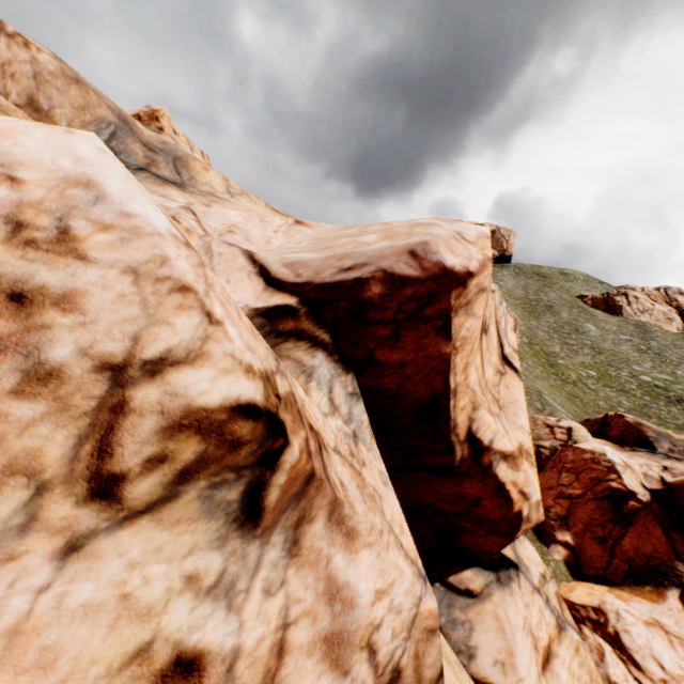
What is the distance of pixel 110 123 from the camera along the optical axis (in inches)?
464

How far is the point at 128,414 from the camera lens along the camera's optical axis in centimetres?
314

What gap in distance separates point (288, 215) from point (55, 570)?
15.8 meters

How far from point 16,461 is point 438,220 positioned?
789 cm

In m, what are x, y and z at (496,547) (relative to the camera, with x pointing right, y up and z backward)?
(3.95, -5.27, -8.76)

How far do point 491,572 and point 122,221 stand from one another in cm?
1107

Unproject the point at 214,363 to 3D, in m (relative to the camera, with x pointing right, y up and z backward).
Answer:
(-1.35, -0.23, -3.61)

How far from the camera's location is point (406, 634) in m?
4.83

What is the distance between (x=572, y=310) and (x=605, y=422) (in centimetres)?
4480

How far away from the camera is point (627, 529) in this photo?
52.7 feet

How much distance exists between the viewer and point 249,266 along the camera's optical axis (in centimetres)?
675

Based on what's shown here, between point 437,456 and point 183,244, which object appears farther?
point 437,456

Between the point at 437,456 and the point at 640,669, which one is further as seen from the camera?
the point at 640,669

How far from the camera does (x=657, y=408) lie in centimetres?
3491

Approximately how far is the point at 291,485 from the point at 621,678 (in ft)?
48.5

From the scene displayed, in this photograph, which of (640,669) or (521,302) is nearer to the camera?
(640,669)

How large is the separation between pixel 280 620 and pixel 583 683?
1086 centimetres

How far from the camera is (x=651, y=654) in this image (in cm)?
1164

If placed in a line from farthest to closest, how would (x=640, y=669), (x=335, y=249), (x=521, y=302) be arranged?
1. (x=521, y=302)
2. (x=640, y=669)
3. (x=335, y=249)

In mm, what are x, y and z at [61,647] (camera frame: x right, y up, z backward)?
(-2243, -2440, -2734)

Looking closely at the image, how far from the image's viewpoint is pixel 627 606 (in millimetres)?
13031

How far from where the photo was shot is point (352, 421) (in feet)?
20.3

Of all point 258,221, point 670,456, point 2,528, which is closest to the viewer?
point 2,528
